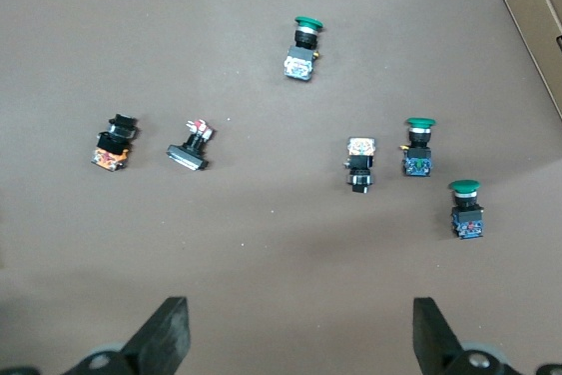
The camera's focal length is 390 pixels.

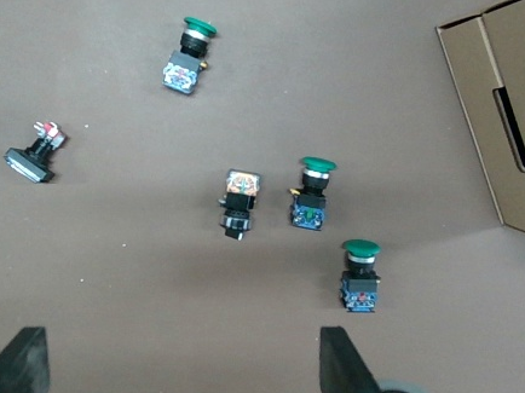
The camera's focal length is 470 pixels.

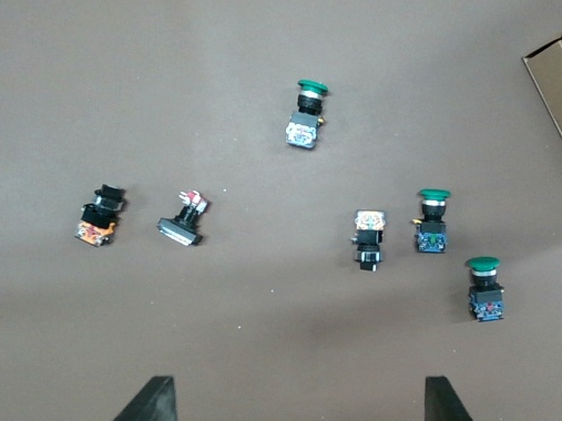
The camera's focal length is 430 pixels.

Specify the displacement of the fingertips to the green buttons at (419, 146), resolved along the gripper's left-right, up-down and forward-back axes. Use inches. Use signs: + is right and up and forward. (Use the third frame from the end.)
(5.8, 2.1, 14.7)

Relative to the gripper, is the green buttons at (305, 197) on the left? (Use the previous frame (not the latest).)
nope

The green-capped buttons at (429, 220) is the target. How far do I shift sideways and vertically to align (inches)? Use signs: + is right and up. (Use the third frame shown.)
(5.7, 1.4)

